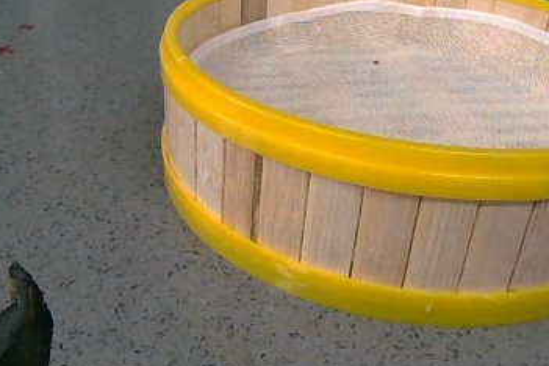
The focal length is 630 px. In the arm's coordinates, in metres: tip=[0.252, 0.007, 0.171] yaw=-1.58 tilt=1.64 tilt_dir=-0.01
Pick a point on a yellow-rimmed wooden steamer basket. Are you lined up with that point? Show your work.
Yellow-rimmed wooden steamer basket: pixel (363, 224)
Where the gripper would land if it went straight down: below the picture
Offset right in the picture ≈ 0.028 m
Offset up in the picture ≈ 0.088 m
Picture right, in the arm's axes = (cos(yaw), sin(yaw)) = (cos(-1.58), sin(-1.58)) = (-0.009, -1.000)
Picture up, in the arm's axes = (-sin(yaw), cos(yaw)) = (1.000, -0.009)
Move = offset right × picture right + offset up × picture up = 0.028 × (-0.009, -1.000) + 0.088 × (1.000, -0.009) = (0.088, -0.029) m
New position = tip + move = (0.252, 0.007) + (0.088, -0.029) = (0.340, -0.022) m
Length of the move = √(0.088² + (-0.029)²) = 0.093 m
Lined up (within 0.02 m)? 0.093 ≥ 0.02, so no
